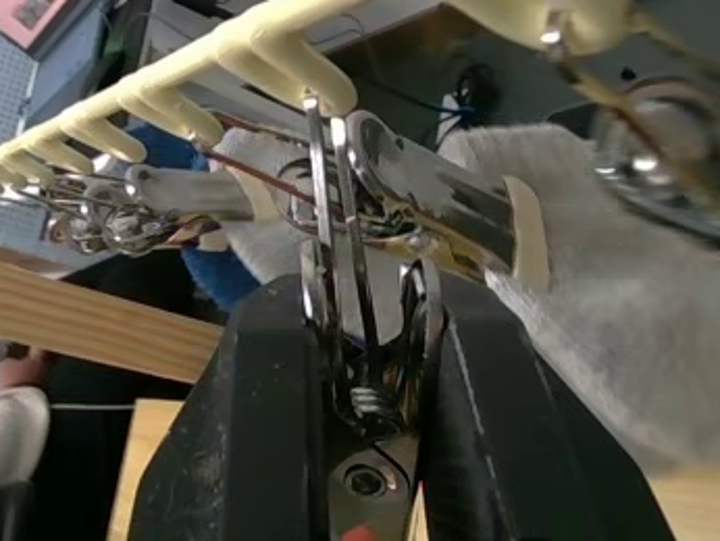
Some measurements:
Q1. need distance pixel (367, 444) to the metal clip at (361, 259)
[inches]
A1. 0.8 in

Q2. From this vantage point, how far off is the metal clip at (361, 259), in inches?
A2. 3.5 in

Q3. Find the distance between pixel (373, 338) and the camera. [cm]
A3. 8.7 cm

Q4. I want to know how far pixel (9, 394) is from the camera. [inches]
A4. 43.5 in

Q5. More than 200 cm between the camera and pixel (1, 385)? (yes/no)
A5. no

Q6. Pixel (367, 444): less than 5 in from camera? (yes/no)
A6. yes

